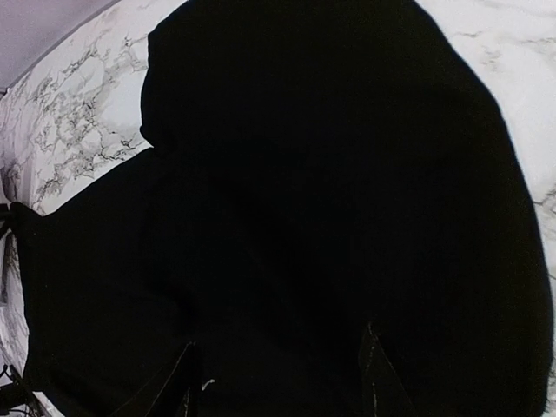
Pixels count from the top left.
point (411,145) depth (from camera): 13.9 cm
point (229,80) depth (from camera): 19.0 cm
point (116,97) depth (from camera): 25.6 cm
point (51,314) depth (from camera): 32.8 cm
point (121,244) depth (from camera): 24.0 cm
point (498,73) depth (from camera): 12.1 cm
